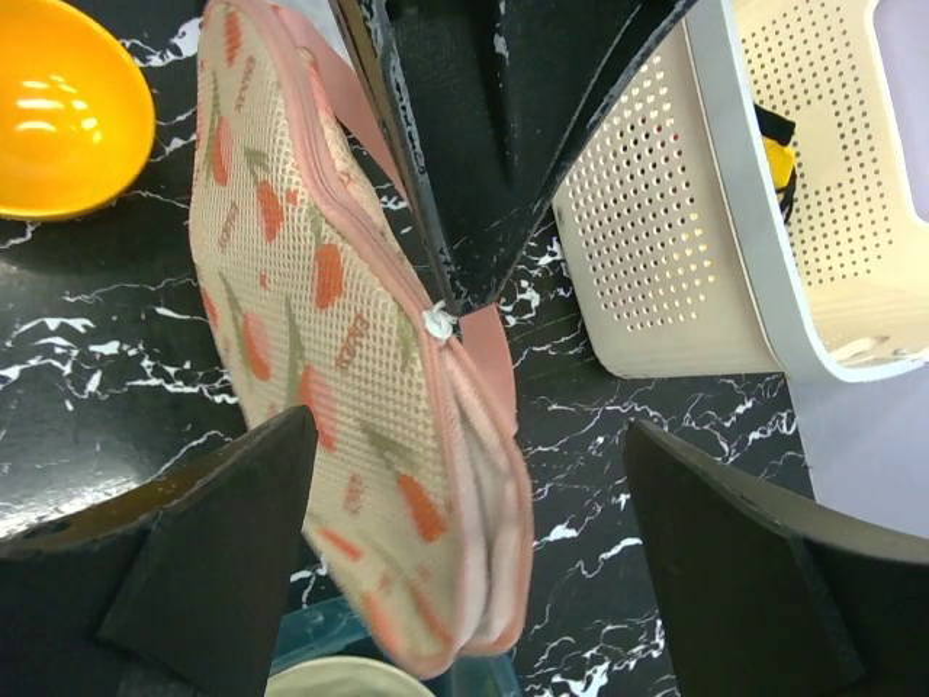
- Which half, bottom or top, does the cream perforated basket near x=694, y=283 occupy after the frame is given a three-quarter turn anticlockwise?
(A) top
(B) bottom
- B
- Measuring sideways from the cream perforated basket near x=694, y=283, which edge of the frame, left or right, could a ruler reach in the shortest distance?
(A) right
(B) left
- A
